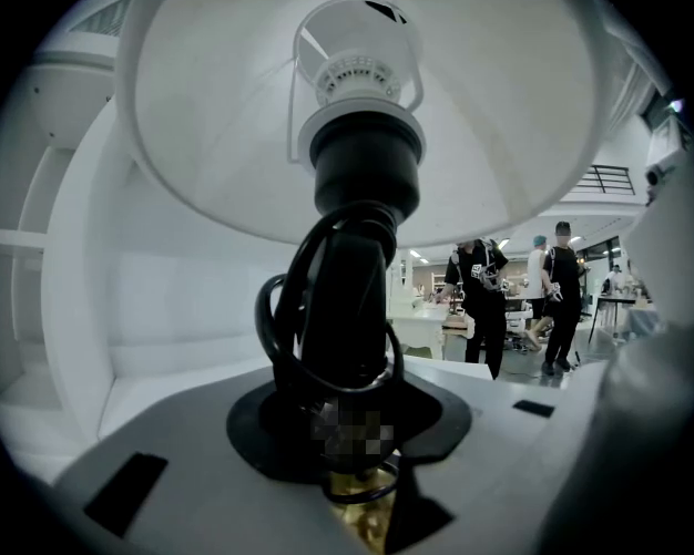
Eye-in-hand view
Of the pair the point at 281,260 and the point at 218,298, the one farther out is the point at 281,260.
In this photo, of the point at 223,394 and the point at 227,379, the more distant one is the point at 227,379.
Of the pair the point at 434,337 and the point at 223,346, the one farther out is the point at 434,337.
Looking through the camera, the point at 215,376 is about 11.8 inches away.
